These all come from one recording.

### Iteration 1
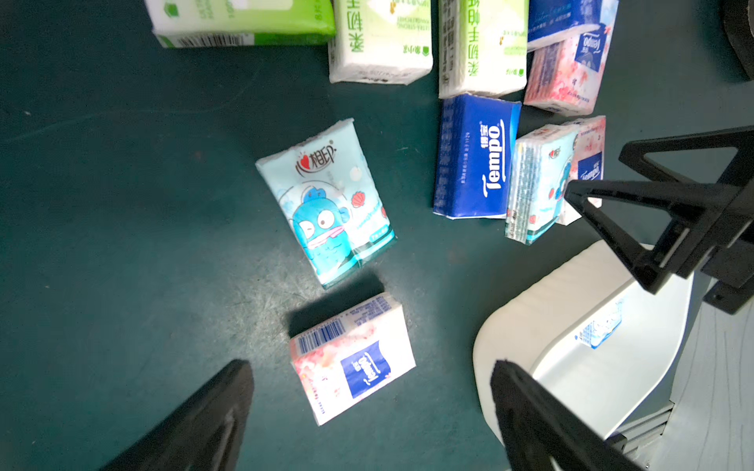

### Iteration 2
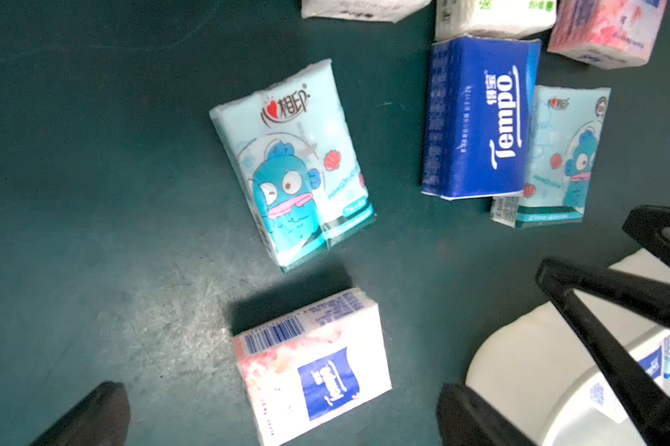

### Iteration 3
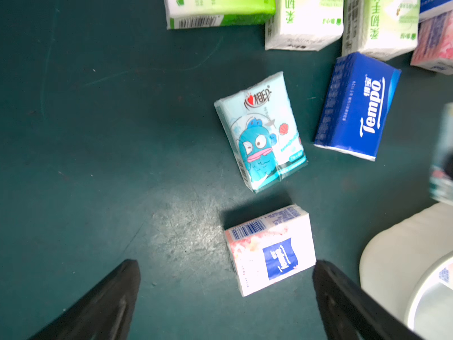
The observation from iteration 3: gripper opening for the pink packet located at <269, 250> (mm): 73
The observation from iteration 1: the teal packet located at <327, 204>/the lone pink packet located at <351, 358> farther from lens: lone pink packet
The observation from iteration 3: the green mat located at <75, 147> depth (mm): 138
